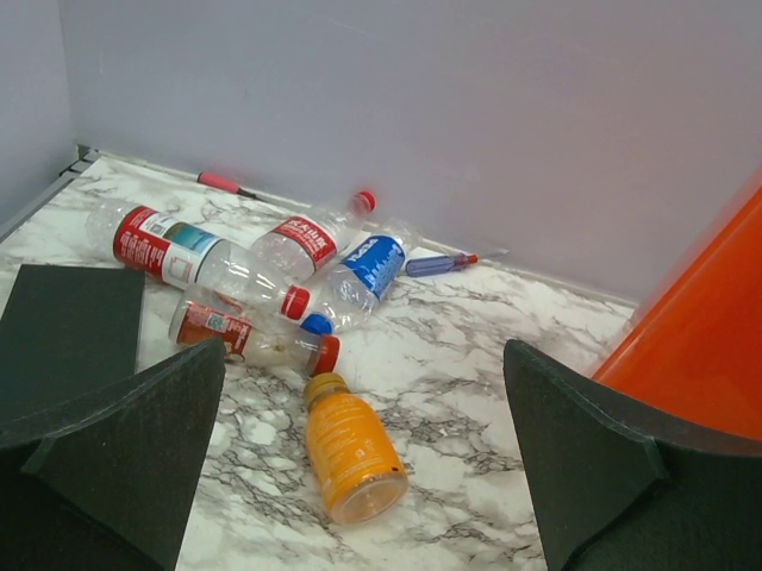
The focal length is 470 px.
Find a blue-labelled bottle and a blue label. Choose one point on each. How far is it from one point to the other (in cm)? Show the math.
Blue-labelled bottle: at (361, 278), depth ≈ 52.4 cm
Blue label: at (376, 261), depth ≈ 54.3 cm
Offset across the image ≈ 2.7 cm
Depth offset = 54.3 - 52.4 = 1.9 cm
Total distance = sqrt(offset across the image^2 + depth offset^2) = sqrt(2.7^2 + 1.9^2) = 3.3 cm
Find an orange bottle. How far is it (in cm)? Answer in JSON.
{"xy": [358, 469], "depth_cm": 33.0}
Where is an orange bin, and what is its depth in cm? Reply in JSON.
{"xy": [688, 357], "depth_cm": 31.7}
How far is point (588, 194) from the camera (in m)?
0.650
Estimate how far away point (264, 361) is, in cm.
41.4
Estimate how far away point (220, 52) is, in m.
0.555
